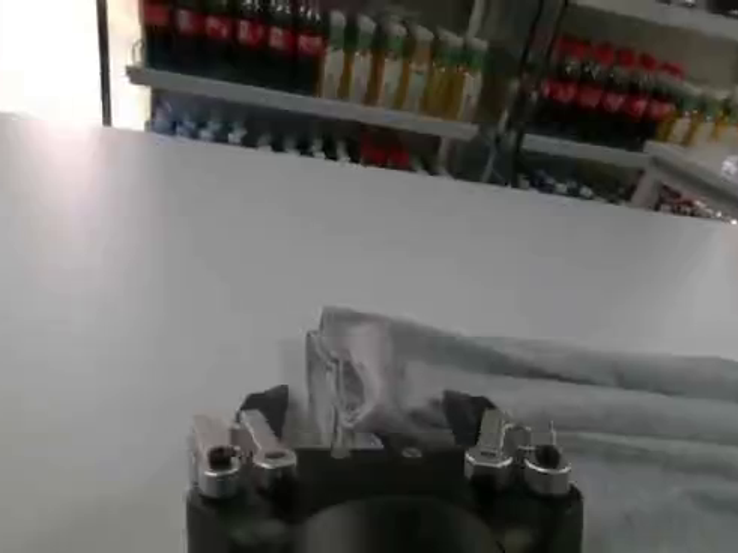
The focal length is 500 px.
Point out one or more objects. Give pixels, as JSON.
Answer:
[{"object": "shirt", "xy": [355, 368]}]

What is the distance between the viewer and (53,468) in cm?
17.4

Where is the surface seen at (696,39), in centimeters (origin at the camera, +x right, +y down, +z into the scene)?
(105.0, -76.1, 166.4)

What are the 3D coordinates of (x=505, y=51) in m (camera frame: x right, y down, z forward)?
(0.333, -0.551, 1.241)

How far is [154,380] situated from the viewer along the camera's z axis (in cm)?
22.3

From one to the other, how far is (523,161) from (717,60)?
756mm

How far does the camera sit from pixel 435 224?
467 millimetres

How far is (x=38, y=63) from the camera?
1697 millimetres

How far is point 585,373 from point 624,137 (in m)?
1.382

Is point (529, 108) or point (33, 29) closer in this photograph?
point (529, 108)

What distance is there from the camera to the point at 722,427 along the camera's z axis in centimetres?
25.6

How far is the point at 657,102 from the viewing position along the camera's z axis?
1.389 m

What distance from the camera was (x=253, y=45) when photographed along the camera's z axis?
116.9cm

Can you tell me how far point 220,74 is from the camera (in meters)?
1.195

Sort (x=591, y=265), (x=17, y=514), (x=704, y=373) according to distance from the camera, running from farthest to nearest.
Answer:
(x=591, y=265), (x=704, y=373), (x=17, y=514)

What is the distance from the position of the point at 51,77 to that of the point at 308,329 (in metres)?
1.973

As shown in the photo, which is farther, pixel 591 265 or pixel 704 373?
pixel 591 265

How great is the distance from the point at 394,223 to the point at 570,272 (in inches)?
6.18
